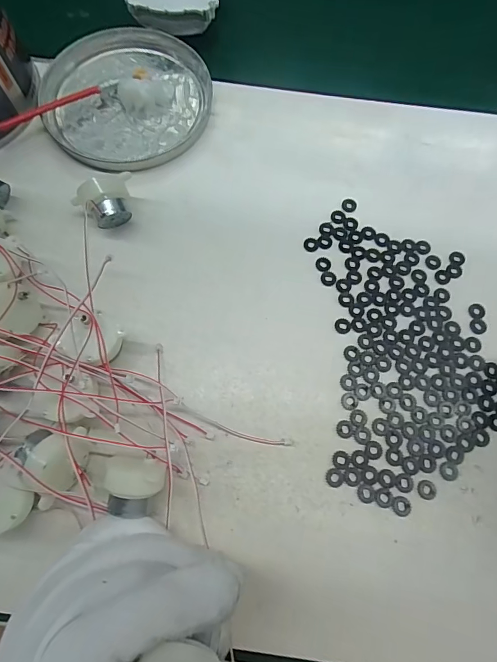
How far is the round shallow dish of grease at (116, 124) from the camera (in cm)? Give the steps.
Edges: (38, 97), (213, 97)
True span ≈ 13.7 cm
Span in the image = 213 - 38 = 175 px
Focal length ≈ 390 px
Depth = focal length · true span / span in the image = 390 · 13.7 / 175 = 30.5 cm
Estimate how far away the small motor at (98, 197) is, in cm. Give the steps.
Edges: (72, 199), (128, 199)
True span ≈ 3.8 cm
Span in the image = 128 - 72 = 56 px
Depth = focal length · true span / span in the image = 390 · 3.8 / 56 = 26.5 cm
